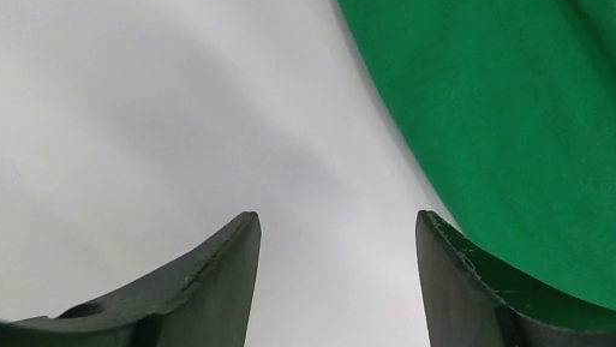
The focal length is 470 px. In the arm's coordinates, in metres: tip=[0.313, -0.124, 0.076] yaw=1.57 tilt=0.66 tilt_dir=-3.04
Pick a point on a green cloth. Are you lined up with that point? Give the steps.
Green cloth: pixel (554, 57)
Where the gripper would land, going straight down: (348, 174)
Error right in the picture ~ 0.084 m
Error up in the picture ~ 0.051 m
Picture right, in the arm's axes = (cos(yaw), sin(yaw)) = (cos(1.57), sin(1.57)) = (0.001, 1.000)
Picture up, in the arm's axes = (-sin(yaw), cos(yaw)) = (-1.000, 0.001)
Move = error right * picture right + error up * picture up = 0.084 * (0.001, 1.000) + 0.051 * (-1.000, 0.001) = (-0.051, 0.084) m
New position = tip + move = (0.313, -0.124) + (-0.051, 0.084) = (0.262, -0.040) m
Distance to move = sqrt((-0.051)**2 + 0.084**2) = 0.098 m
Lined up (within 0.02 m)? 0.098 >= 0.02, so no
